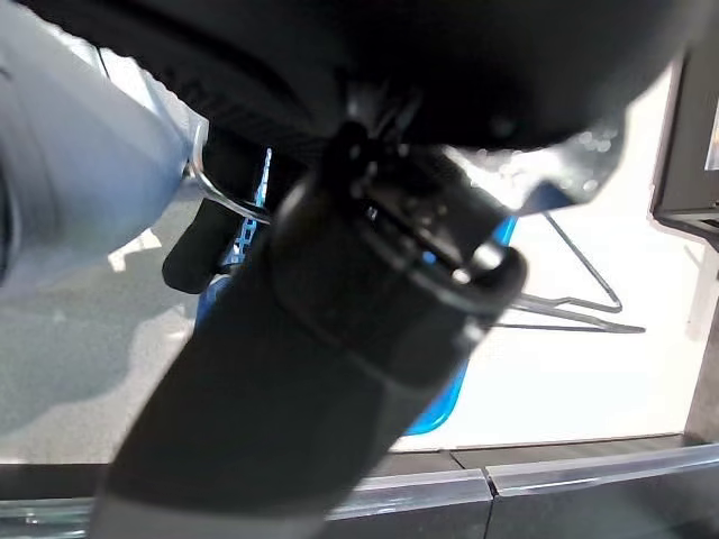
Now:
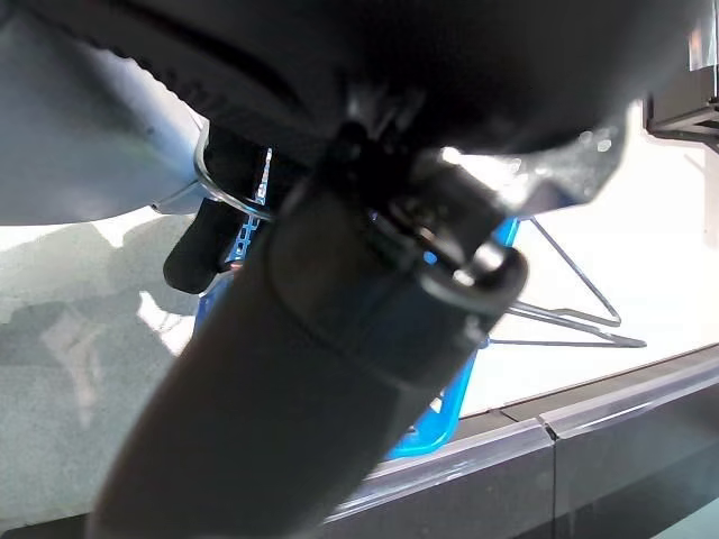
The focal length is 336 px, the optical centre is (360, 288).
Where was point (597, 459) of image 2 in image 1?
[532, 523]
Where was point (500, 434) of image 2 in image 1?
[442, 477]
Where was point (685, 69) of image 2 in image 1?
[701, 165]
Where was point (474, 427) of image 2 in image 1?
[420, 465]
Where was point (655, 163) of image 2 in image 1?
[654, 247]
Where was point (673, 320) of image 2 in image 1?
[640, 402]
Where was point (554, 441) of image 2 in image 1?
[492, 497]
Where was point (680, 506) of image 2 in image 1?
out of view
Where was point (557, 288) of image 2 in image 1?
[533, 346]
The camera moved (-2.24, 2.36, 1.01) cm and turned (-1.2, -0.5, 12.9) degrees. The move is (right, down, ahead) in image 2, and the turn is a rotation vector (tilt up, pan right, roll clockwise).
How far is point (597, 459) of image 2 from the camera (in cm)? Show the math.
In image 1: (532, 523)
Lens distortion: small
Without the rotation = (532, 523) rotated by (1.2, 0.5, -12.9) degrees = (580, 470)
Shift in x = 580 − 597 = -17 px
Pixels from centre = 580 − 360 = 220 px
Depth = (focal length × move right − pixels from centre × move ahead) / shift = (336 × (-2.24) − 220 × 1.01) / (-17) = (-752.64 − 222.2) / (-17) = -974.84 / (-17) = 57.3 cm
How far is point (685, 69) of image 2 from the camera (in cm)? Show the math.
In image 1: (701, 165)
Lens distortion: too large to triangulate
Estimated depth ≈ 63.4 cm
